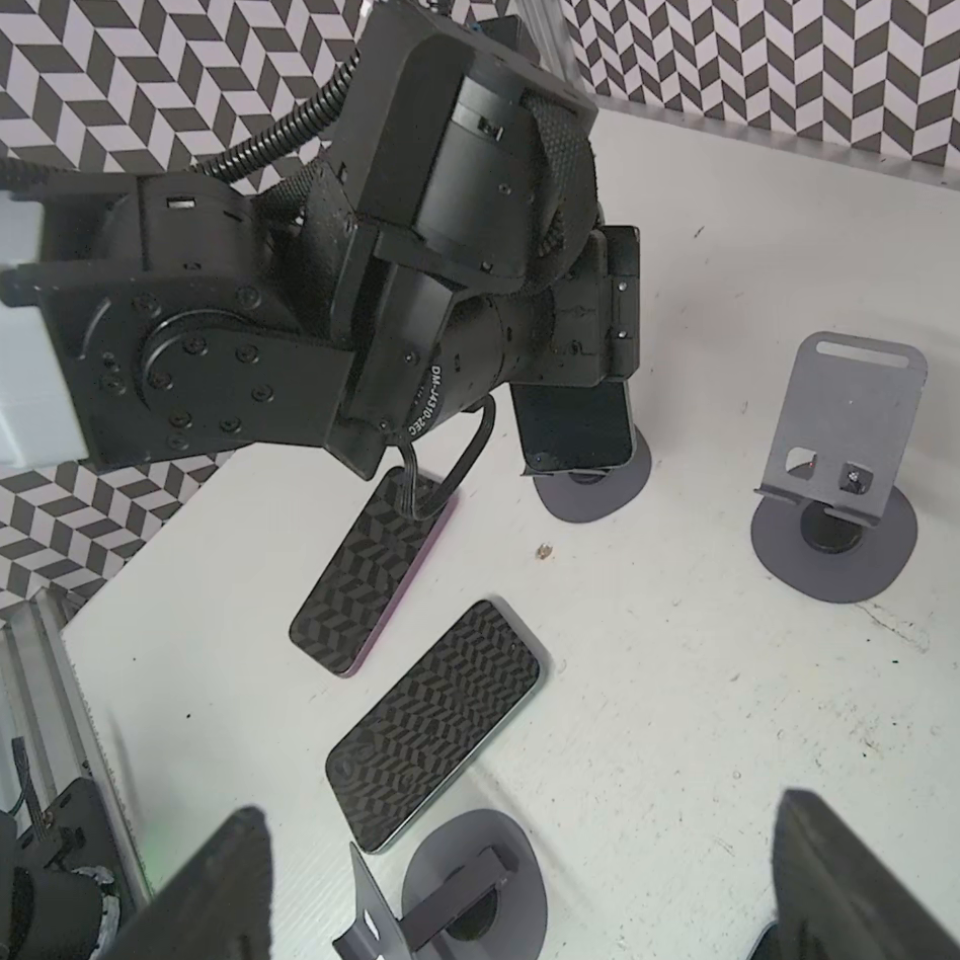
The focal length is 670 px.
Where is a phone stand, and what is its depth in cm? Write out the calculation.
Position in the image: (610, 495)
Endpoints: (546, 507), (652, 457)
Span in pixels = √((652 − 546)² + (507 − 457)²) = 117 px
Physical span ≈ 8.0 cm
Distance from the camera = focal length × physical span / span in pixels = 670 × 8.0 / 117 = 45.8 cm
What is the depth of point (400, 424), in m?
0.236
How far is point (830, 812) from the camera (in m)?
0.084
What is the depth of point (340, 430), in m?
0.232
